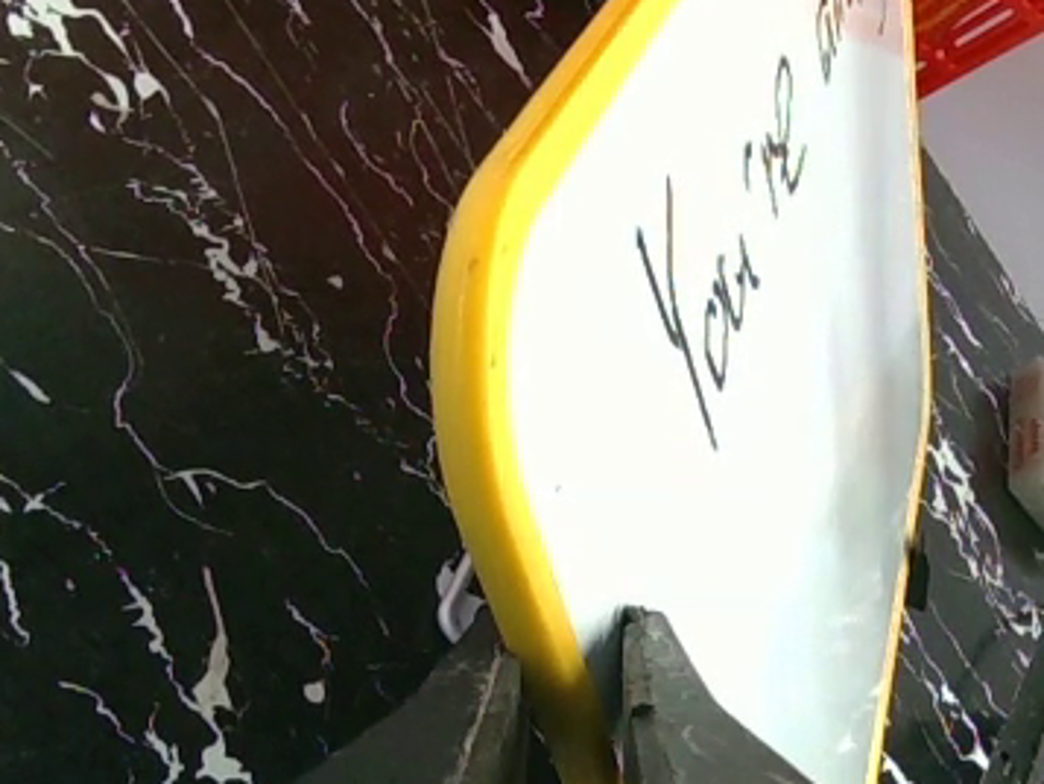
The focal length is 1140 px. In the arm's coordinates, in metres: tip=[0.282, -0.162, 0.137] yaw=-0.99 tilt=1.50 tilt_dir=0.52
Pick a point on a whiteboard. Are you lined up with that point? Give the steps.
Whiteboard: pixel (703, 378)
Where the gripper would land, going straight down: (565, 641)
Gap right in the picture ~ 0.016 m
Gap up in the picture ~ 0.046 m
Picture right, in the arm's axes = (cos(yaw), sin(yaw)) = (cos(-0.99), sin(-0.99)) = (0.549, -0.836)
Picture up, in the arm's axes = (-sin(yaw), cos(yaw)) = (0.836, 0.549)
Move = gap right * picture right + gap up * picture up = 0.016 * (0.549, -0.836) + 0.046 * (0.836, 0.549) = (0.047, 0.012) m
Goal = tip + move = (0.282, -0.162) + (0.047, 0.012) = (0.329, -0.150) m
Length of the move = sqrt(0.047**2 + 0.012**2) = 0.049 m
Lined up (within 0.02 m)? 0.049 >= 0.02, so no
